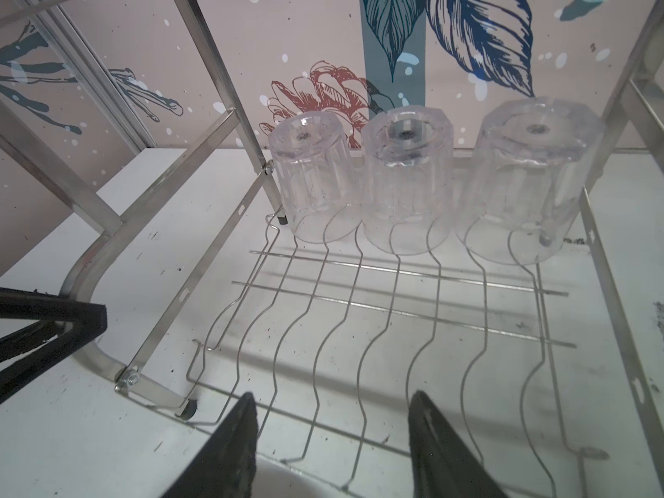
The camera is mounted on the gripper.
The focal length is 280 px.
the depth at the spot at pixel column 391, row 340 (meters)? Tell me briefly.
Its depth is about 0.255m.
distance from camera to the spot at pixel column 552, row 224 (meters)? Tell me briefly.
0.196m.
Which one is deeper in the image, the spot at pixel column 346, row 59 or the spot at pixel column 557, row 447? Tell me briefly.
The spot at pixel column 346, row 59 is further.
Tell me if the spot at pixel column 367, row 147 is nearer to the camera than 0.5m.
yes
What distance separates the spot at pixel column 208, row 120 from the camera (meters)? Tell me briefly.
Somewhere near 0.570m.
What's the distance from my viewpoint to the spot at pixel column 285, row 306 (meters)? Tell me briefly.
About 0.301m.
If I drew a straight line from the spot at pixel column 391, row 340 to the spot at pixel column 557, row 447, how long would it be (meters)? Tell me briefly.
Approximately 0.128m.
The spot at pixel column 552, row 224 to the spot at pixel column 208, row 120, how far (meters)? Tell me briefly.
~0.600m
